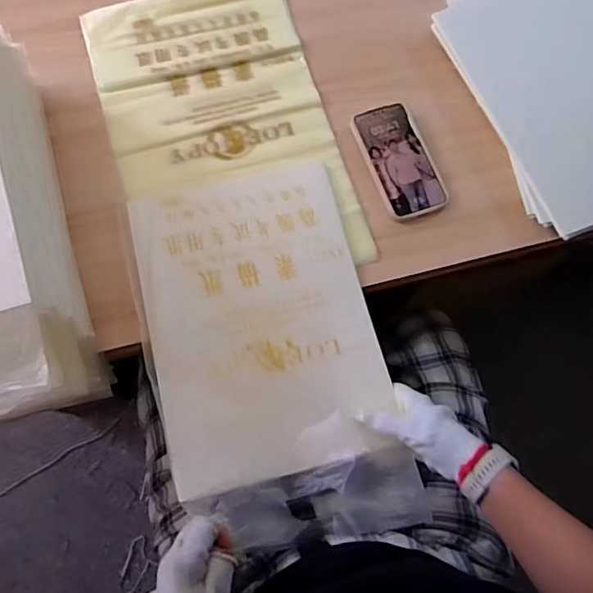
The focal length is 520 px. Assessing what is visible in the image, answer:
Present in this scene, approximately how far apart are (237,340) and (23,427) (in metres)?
1.009

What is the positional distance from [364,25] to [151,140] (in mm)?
351

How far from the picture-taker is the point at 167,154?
0.692m

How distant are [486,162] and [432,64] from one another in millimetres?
169

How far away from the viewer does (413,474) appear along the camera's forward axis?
564 mm

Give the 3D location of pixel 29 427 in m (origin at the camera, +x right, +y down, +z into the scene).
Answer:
(-0.688, 0.336, 1.343)

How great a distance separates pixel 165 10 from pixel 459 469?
72.8 cm

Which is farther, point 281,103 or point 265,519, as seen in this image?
point 281,103

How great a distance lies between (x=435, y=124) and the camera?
2.352 ft

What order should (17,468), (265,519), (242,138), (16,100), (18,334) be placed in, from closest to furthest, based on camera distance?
(18,334)
(265,519)
(16,100)
(242,138)
(17,468)

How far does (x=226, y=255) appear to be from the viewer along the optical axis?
64.9 cm

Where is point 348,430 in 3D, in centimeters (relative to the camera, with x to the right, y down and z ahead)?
(5.7, 14.7, 57.1)

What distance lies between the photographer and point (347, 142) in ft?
2.316

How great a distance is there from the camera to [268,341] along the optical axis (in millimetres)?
622

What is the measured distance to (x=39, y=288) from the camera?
0.510m

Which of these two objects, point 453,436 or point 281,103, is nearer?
point 453,436

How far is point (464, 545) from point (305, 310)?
1.015ft

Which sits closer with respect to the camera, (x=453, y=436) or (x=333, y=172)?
(x=453, y=436)

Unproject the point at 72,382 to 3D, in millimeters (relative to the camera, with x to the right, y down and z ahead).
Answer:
(-226, 86, 527)

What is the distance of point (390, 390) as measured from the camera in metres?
0.604

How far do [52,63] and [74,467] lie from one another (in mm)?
994

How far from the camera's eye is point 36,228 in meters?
0.549

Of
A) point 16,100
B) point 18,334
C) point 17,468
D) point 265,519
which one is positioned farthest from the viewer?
point 17,468
